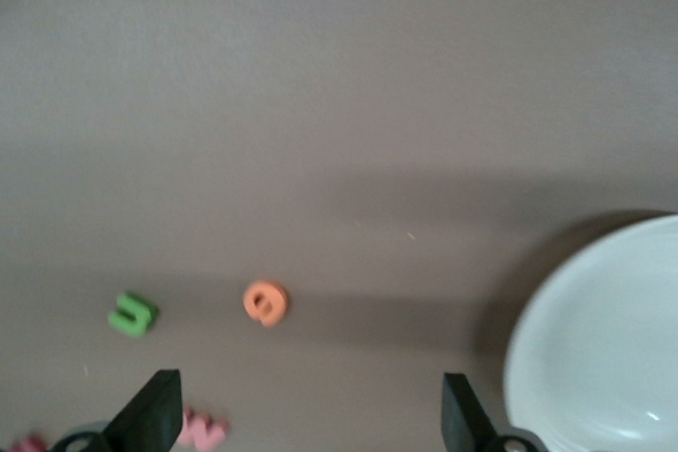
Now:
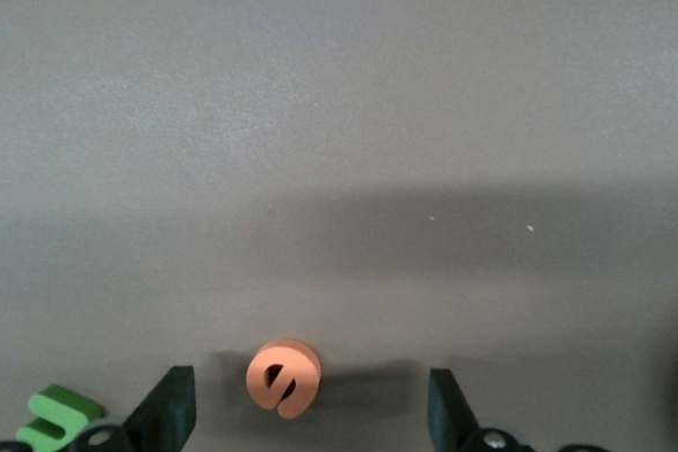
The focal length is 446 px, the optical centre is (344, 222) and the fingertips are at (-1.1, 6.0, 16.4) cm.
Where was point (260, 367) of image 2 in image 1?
[251, 294]
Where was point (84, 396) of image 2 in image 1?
[146, 299]
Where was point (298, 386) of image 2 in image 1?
[274, 309]
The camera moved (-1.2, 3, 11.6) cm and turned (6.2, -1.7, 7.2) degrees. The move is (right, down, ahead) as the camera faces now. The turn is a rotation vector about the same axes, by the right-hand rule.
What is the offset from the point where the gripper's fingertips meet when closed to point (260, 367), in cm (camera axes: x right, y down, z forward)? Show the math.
Same point in image 1: (251, 294)
Lens distortion: small, but the parallax is too slight for a reliable depth
Depth ≈ 15.7 cm
Right of the camera = (x − centre x) × depth ÷ focal length = (260 − 344) × 15.7 ÷ 446 = -3.0 cm
Down from the camera = (y − centre y) × depth ÷ focal length = (367 − 222) × 15.7 ÷ 446 = 5.1 cm
Offset = (right, down, depth) − fingertips = (-3.0, 5.1, 15.7) − (-1.1, 6.0, 16.4) = (-1.9, -0.9, -0.7) cm
Between the fingers? yes
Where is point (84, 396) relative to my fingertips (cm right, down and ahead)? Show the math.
Same point in image 1: (146, 299)
Lens distortion: small
Corrected for the turn = (146, 299) rotated by (-6.2, 1.7, -7.2) degrees = (171, 373)
Parallax in x = 171 − 84 = 87 px
Pixels from centre = 171 − 344 = -173 px
Depth = (focal length × move right − pixels from centre × move ahead) ÷ parallax = (446 × (-1.2) − (-173) × 11.6) ÷ 87 = (-535.2 − (-2006.8)) ÷ 87 = 1471.6 ÷ 87 = 16.9 cm
Right of the camera ≈ -10.0 cm
Down from the camera ≈ 6.7 cm
Offset = (right, down, depth) − fingertips = (-10.0, 6.7, 16.9) − (-1.1, 6.0, 16.4) = (-8.9, 0.7, 0.5) cm
Between the fingers? no
